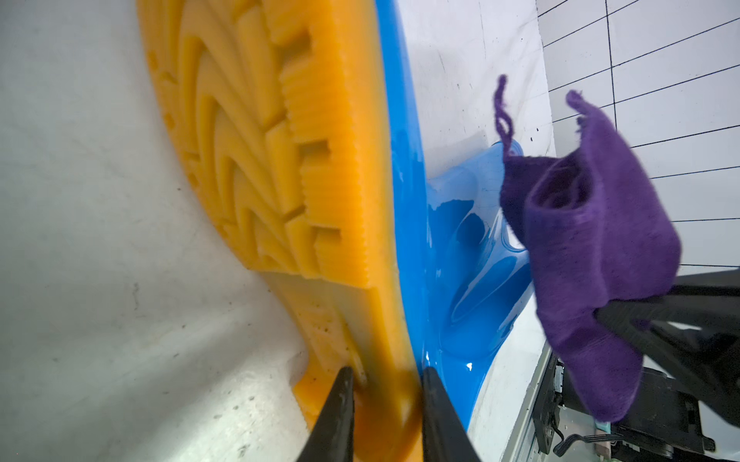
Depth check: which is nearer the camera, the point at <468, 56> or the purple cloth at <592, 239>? The purple cloth at <592, 239> is nearer the lens.
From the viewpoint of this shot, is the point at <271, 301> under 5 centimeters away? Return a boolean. False
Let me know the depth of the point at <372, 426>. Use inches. Estimated at 3.4 inches.
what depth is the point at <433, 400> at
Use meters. The camera is 0.075 meters from the point at <433, 400>.
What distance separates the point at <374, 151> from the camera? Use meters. The point at <374, 151> sits about 0.053 meters away.
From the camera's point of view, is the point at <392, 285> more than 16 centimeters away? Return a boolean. False
